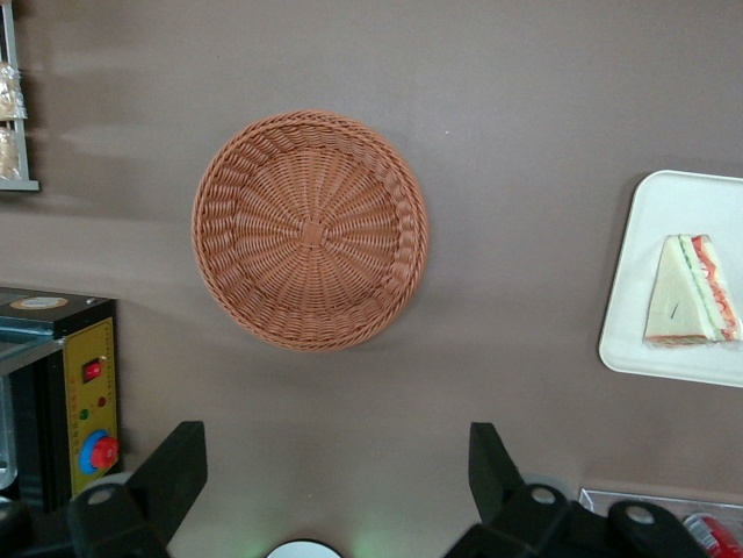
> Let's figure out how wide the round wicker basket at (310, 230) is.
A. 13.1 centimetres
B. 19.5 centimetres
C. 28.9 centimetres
C
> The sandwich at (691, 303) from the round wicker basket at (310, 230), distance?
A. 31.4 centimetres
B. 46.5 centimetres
B
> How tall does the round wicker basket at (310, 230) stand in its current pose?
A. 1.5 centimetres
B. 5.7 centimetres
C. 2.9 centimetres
B
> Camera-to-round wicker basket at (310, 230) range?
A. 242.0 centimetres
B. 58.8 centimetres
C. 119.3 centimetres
B
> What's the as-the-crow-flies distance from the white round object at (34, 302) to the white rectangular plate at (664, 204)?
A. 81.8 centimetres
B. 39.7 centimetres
A
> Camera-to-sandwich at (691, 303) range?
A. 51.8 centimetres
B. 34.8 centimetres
A
